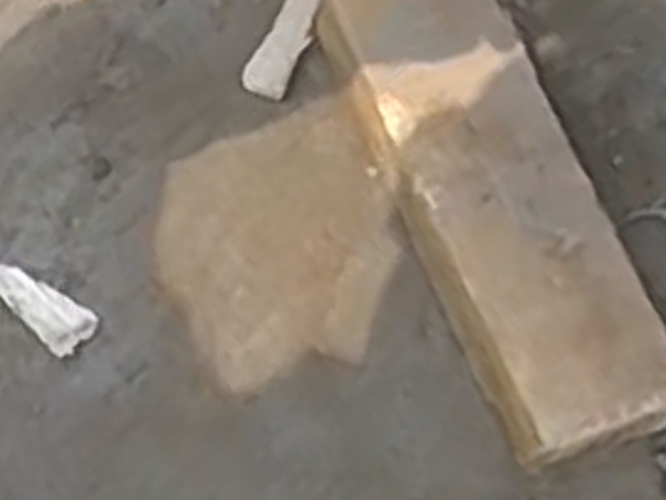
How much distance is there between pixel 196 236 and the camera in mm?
573

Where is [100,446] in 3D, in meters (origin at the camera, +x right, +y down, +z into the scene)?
(-0.090, 0.077, 0.538)

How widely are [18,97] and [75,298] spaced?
96 mm

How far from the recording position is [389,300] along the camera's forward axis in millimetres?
567

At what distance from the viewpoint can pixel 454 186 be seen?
0.537 m

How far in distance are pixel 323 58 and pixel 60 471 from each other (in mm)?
209

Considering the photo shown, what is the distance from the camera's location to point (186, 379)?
1.807ft

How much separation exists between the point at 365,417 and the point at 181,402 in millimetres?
71

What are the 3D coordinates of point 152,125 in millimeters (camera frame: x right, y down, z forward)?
(-77, -53, 590)

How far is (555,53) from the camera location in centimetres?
61.4

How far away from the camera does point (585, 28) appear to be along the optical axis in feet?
2.025

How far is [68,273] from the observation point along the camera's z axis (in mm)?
563

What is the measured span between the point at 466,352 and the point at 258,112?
0.134 meters

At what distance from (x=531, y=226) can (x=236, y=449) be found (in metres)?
0.140

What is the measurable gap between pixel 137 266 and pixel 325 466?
11.1 cm

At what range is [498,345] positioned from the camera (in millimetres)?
519

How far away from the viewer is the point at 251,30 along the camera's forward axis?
1.996 ft

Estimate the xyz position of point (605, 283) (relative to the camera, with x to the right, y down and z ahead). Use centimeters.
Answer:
(9.9, 1.2, 52.9)
